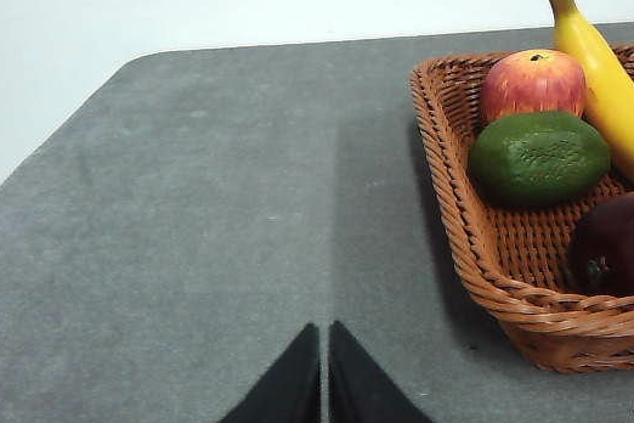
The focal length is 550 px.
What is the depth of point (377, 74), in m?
0.60
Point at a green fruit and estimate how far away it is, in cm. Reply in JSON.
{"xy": [536, 157], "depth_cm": 31.5}
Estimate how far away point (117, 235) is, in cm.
37.0
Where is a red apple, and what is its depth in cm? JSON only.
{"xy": [532, 80], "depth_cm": 36.0}
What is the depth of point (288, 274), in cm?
32.2
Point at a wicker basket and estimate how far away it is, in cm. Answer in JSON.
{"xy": [508, 251], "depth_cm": 31.1}
